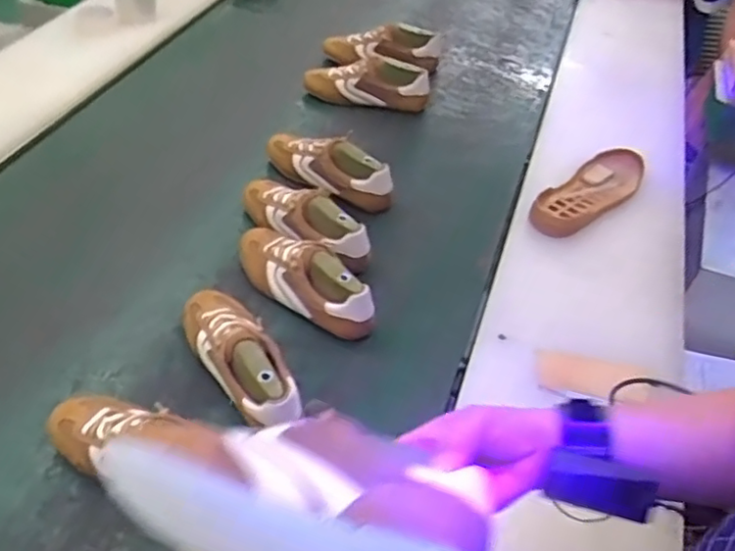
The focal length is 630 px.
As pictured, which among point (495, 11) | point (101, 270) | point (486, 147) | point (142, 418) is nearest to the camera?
point (142, 418)

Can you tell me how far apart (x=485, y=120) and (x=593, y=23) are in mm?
413

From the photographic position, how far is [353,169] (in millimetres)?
1018

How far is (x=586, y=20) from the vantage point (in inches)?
56.06

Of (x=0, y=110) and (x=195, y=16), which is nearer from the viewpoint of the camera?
(x=0, y=110)

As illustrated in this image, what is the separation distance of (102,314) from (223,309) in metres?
0.247

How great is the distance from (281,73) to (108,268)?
0.661m

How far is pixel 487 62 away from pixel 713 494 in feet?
3.902

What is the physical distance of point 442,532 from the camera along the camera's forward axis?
1.165 ft

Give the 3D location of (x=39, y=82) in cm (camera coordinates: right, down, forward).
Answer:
(-67.2, -39.5, 129.0)

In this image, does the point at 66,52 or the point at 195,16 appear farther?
the point at 195,16

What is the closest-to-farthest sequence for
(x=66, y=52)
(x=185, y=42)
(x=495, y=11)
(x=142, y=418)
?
(x=142, y=418)
(x=66, y=52)
(x=185, y=42)
(x=495, y=11)

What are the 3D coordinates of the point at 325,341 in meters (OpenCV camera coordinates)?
(-0.057, 0.091, 0.862)

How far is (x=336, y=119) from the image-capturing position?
129.0 cm

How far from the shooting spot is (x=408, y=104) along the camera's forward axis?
1259mm

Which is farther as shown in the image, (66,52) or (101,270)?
(66,52)

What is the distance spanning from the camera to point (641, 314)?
1101 mm

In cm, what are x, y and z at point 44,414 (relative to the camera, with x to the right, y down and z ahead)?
(-39.9, 17.1, 77.7)

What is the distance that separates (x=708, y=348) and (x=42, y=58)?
1.406 m

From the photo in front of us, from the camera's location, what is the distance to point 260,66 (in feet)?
4.849

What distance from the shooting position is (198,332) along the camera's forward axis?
81.0 centimetres

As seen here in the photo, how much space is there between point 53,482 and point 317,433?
45.5 centimetres

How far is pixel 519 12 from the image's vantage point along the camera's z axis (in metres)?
1.640
